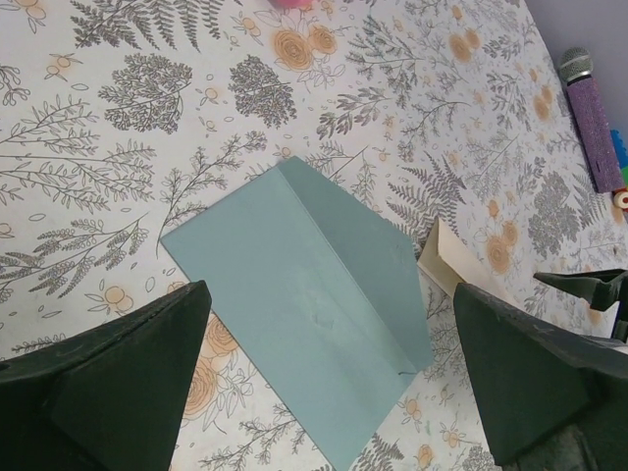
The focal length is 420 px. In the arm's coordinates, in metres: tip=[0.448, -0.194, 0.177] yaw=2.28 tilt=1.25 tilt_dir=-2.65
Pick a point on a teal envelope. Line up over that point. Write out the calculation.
Teal envelope: pixel (305, 264)
Where the gripper would land: (193, 329)
Offset right in the image: about 0.082 m
Offset up in the image: about 0.056 m
Image right, in the arm's axes = (cos(yaw), sin(yaw)) = (cos(2.28), sin(2.28)) = (-0.651, 0.759)
Image up, in the arm's axes = (-sin(yaw), cos(yaw)) = (-0.759, -0.651)
Move = offset right * image right + offset up * image up = 0.082 * (-0.651, 0.759) + 0.056 * (-0.759, -0.651) = (-0.096, 0.026) m
Goal = tip + move = (0.448, -0.194) + (-0.096, 0.026) = (0.352, -0.168) m
Distance to move = sqrt((-0.096)^2 + 0.026^2) = 0.099 m
Lined up before moving (within 0.02 m)? 0.099 >= 0.02, so no
